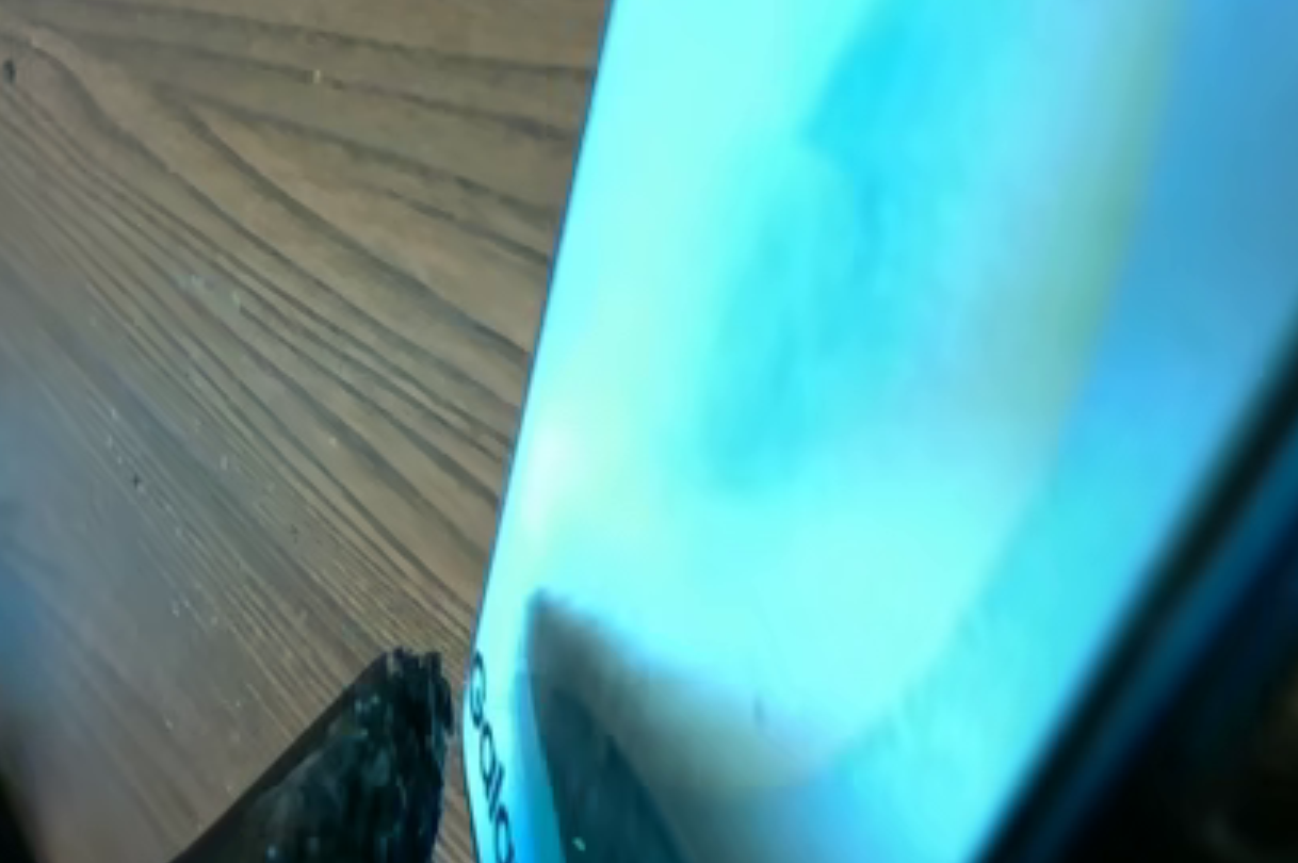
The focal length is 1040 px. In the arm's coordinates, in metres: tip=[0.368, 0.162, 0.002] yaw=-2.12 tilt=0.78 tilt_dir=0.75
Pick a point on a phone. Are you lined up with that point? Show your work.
Phone: at (1072, 177)
Spot straight below the gripper: (720, 663)
Offset right in the image ≈ 0.032 m
Offset up in the image ≈ 0.050 m
Image right, in the arm's axes = (cos(yaw), sin(yaw)) = (cos(-2.12), sin(-2.12)) = (-0.522, -0.853)
Image up, in the arm's axes = (-sin(yaw), cos(yaw)) = (0.853, -0.522)
Move = offset right × image right + offset up × image up = 0.032 × (-0.522, -0.853) + 0.050 × (0.853, -0.522) = (0.026, -0.053) m
Target = tip + move = (0.368, 0.162) + (0.026, -0.053) = (0.394, 0.109) m
Distance to move = √(0.026² + (-0.053)²) = 0.059 m
Lined up (within 0.02 m)? 0.059 ≥ 0.02, so no
